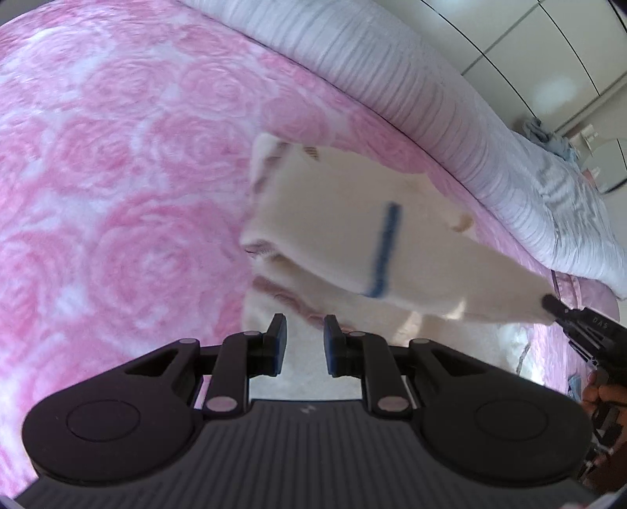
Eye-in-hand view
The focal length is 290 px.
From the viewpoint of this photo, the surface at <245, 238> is 25.6 centimetres away.
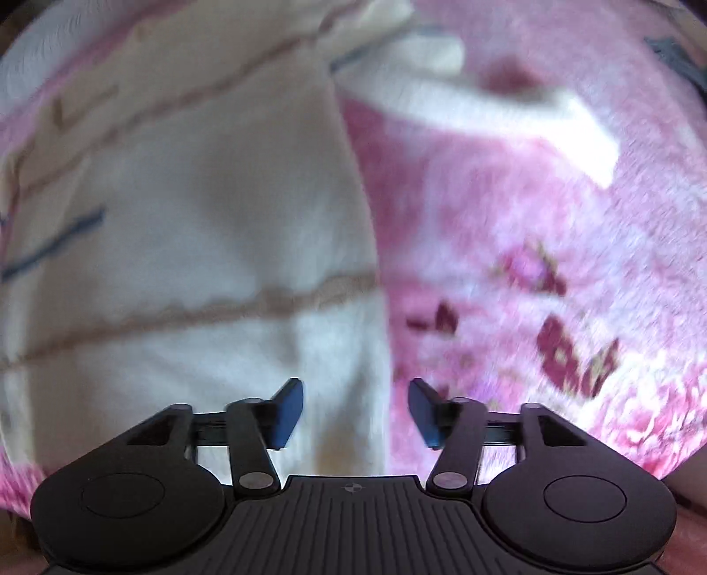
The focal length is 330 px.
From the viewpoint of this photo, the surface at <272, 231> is 22.0 centimetres away.
